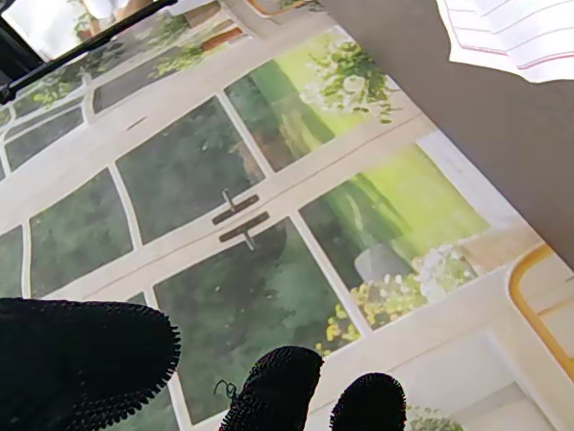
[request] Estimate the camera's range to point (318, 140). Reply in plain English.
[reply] Point (318, 140) appears at a camera distance of 0.73 meters.
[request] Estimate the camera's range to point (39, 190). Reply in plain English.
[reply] Point (39, 190) appears at a camera distance of 0.89 meters.
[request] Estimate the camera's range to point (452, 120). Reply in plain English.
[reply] Point (452, 120) appears at a camera distance of 0.63 meters.
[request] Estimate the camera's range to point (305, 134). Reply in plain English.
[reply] Point (305, 134) appears at a camera distance of 0.75 meters.
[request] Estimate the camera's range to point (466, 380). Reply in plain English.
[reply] Point (466, 380) appears at a camera distance of 0.48 meters.
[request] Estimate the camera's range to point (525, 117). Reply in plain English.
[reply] Point (525, 117) appears at a camera distance of 0.46 meters.
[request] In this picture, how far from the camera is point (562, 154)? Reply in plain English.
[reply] The range from the camera to point (562, 154) is 0.43 meters.
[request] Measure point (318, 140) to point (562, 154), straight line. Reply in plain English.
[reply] Measured in 3D, the distance from point (318, 140) to point (562, 154) is 0.36 meters.
